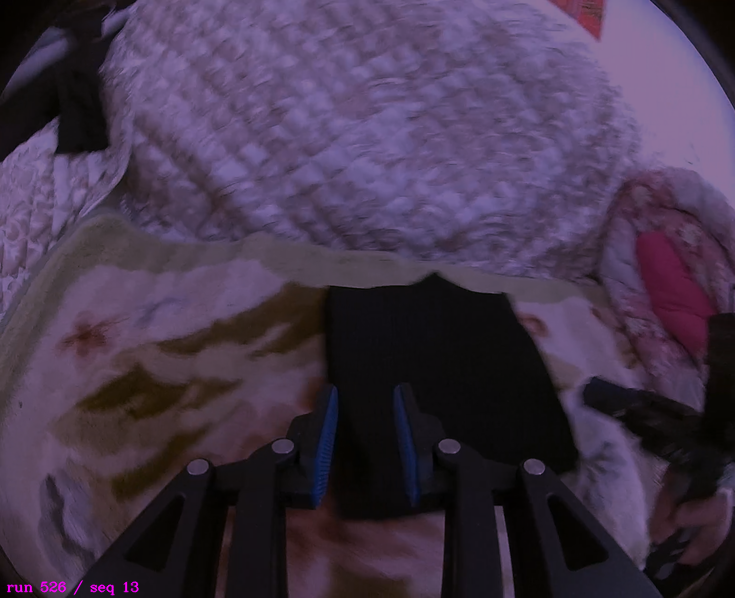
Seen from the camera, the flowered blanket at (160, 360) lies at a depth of 16.0 cm.
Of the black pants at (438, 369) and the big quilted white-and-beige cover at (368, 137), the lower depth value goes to the black pants.
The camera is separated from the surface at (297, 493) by 6.2 cm.
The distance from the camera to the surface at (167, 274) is 23.9 cm.
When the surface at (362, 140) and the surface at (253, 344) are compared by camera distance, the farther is the surface at (362, 140).
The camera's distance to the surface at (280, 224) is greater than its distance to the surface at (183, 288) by 12.8 cm.
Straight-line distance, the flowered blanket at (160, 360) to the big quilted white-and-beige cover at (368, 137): 31.9 cm.
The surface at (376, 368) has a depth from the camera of 19.3 cm.
